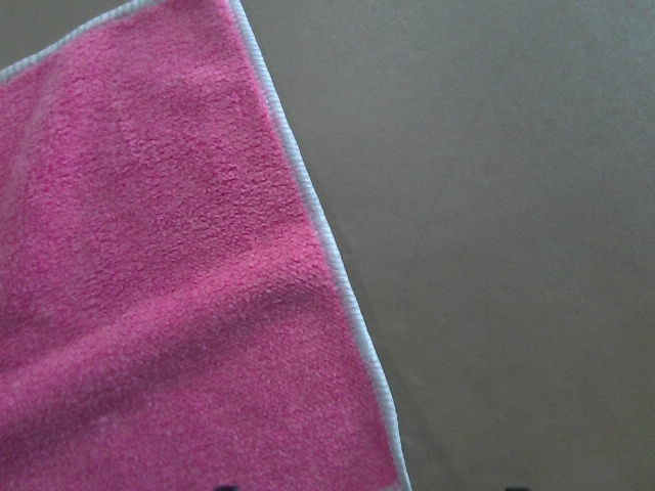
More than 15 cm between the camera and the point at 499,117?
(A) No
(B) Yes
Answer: (B)
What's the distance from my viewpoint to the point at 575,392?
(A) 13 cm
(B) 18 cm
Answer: (B)
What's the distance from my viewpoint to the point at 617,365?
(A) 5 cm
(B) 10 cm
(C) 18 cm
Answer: (C)
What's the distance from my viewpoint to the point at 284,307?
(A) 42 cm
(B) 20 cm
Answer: (B)
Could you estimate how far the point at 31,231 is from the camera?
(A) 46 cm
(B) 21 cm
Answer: (B)
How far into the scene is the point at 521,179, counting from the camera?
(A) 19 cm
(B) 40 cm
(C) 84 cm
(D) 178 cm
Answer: (A)
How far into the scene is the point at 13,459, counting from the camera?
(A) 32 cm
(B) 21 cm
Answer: (B)
